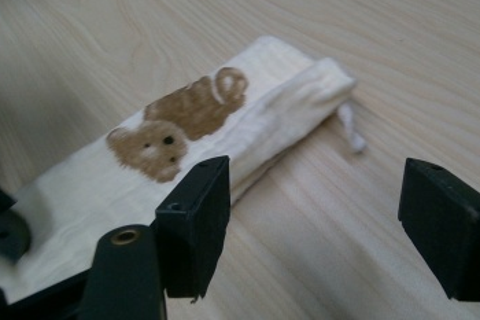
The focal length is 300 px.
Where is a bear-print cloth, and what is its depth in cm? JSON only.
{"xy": [184, 117], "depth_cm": 16.2}
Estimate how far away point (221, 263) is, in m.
0.129
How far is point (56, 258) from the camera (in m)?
0.120
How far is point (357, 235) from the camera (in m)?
0.134
